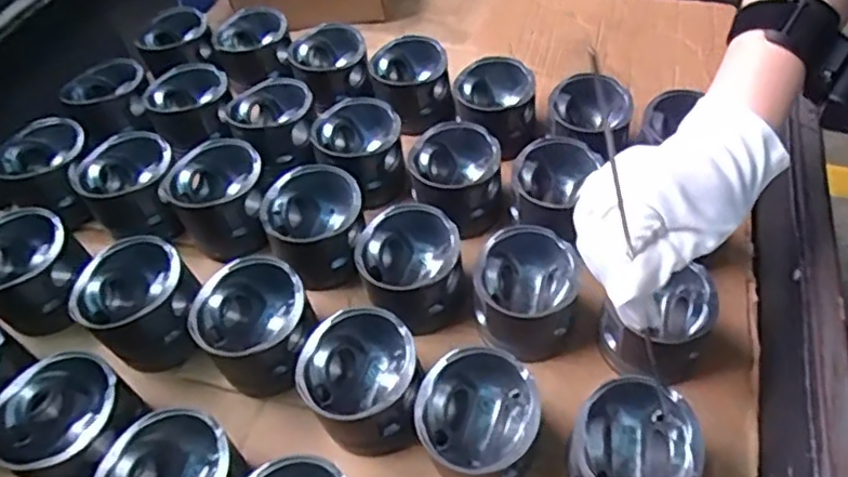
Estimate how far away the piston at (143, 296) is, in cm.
55.7
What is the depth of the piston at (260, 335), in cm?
53.6
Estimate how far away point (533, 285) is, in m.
0.52
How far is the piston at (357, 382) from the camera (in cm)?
50.3
